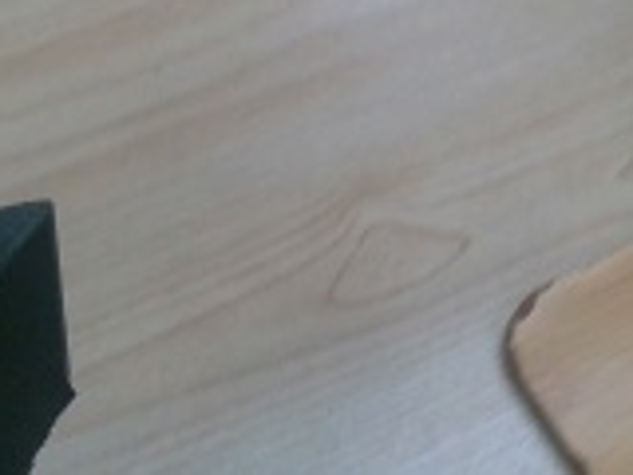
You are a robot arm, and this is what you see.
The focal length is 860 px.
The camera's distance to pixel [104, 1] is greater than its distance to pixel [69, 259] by 35 mm.
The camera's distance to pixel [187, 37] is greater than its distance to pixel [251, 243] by 28 mm.
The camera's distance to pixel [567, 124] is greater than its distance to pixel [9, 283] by 104 mm.
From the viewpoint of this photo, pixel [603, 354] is 159 mm away.
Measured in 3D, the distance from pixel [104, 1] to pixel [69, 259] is 70 mm.
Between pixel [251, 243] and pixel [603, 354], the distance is 70 mm.
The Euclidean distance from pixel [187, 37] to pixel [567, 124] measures 89 mm.
